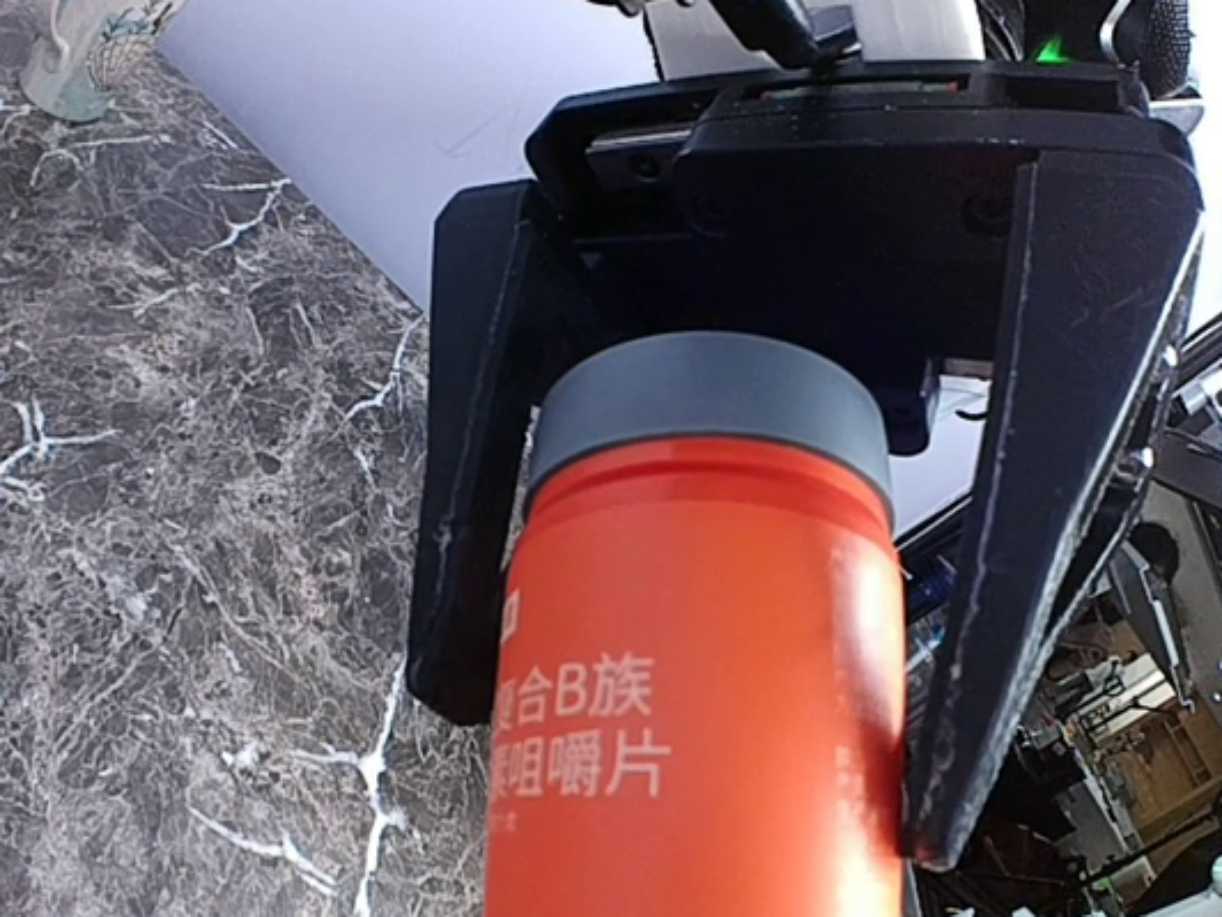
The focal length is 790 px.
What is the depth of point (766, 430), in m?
0.086
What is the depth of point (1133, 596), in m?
0.767
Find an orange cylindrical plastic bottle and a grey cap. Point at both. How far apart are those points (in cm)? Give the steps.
Orange cylindrical plastic bottle: pixel (694, 906), depth ≈ 6.4 cm
Grey cap: pixel (694, 382), depth ≈ 8.9 cm
Difference across the image ≈ 5.0 cm
Depth difference = 8.9 − 6.4 = 2.5 cm
Straight-line distance = √(difference across the image² + depth difference²) = √(5.0² + 2.5²) = 5.6 cm
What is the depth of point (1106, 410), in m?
0.072
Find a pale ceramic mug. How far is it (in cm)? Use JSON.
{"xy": [97, 26], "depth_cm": 32.6}
